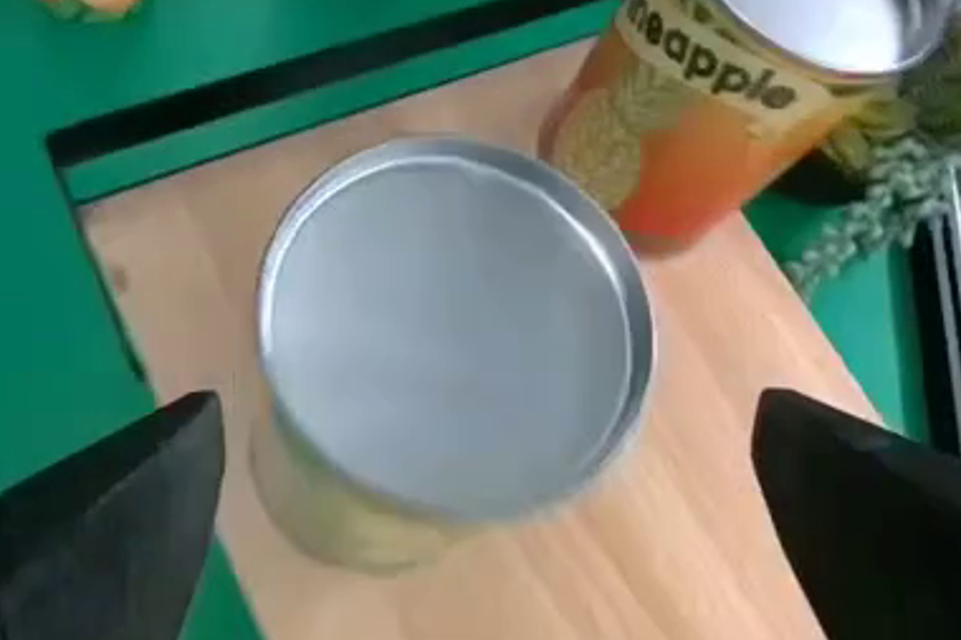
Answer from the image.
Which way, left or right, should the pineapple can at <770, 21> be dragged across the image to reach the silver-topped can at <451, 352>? left
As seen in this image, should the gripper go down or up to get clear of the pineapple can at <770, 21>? down
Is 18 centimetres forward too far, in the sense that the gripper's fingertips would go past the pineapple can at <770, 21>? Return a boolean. true
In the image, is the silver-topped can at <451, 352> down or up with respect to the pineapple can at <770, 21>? down
